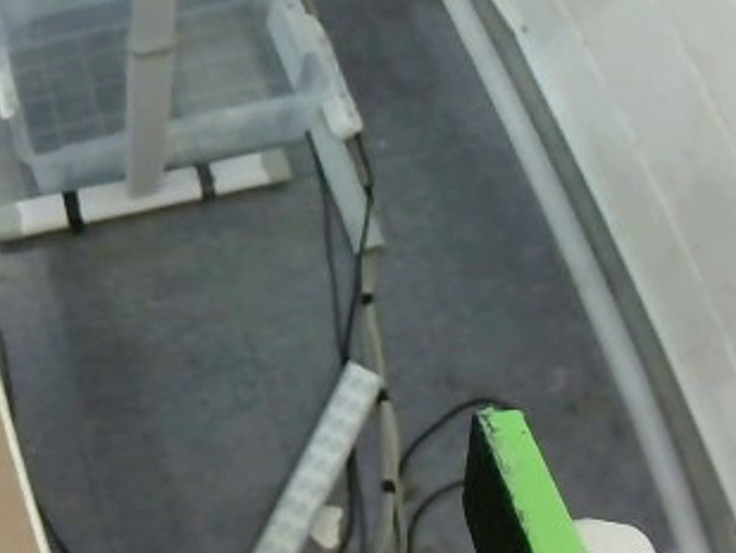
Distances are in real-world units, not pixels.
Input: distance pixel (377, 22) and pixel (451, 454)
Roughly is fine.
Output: 3 ft
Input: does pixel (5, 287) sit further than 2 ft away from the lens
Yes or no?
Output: yes
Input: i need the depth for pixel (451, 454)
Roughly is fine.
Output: 4 ft
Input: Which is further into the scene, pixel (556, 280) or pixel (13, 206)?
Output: pixel (556, 280)
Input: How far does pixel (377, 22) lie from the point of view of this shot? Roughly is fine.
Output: 5 ft
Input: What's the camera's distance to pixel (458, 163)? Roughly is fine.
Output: 5 ft
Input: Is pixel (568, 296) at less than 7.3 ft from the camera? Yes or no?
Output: yes
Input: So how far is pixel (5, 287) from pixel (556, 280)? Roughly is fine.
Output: 3 ft
